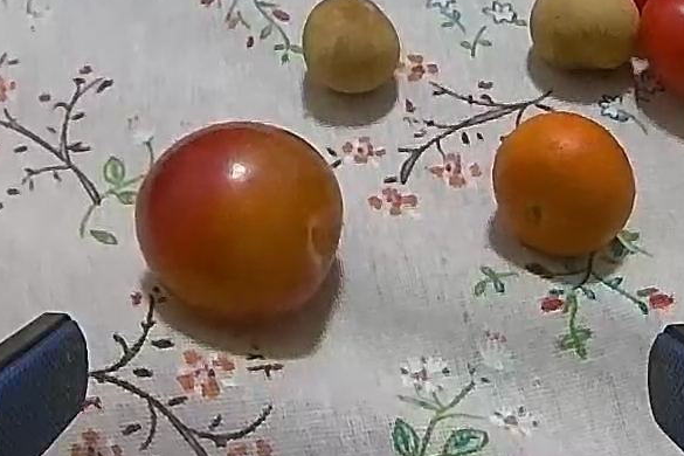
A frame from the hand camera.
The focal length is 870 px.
If the camera panned right, would the pale longan at <582, 21>'s distance from the centre of the view grow?
A: yes B: no

B

If the brown longan at <349, 45> were stacked directly on top of the large tomato at <241, 219>, which way would the brown longan at <349, 45> have to shift sideways in the image: right or left?
A: right B: left

B

If the orange at <565, 184> drifted to the left in the image and the brown longan at <349, 45> didn't move, would the two get closer horizontally?
A: no B: yes

B

Looking at a see-through print of this image from the printed side, is the large tomato at <241, 219> to the left or right of the pale longan at <582, 21>?
A: right B: left

B

To slide the orange at <565, 184> to the nearest side edge of the photo, which way should it move, right or left?
A: left B: right

B

